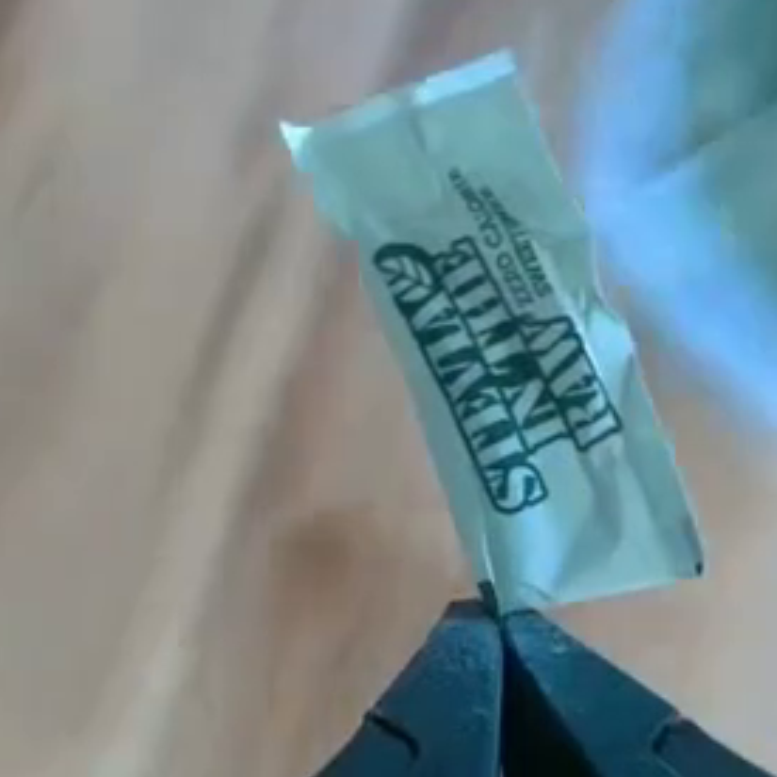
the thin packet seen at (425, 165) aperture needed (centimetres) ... 2.3
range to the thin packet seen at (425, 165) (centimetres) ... 10.3
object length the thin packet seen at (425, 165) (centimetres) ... 6.1
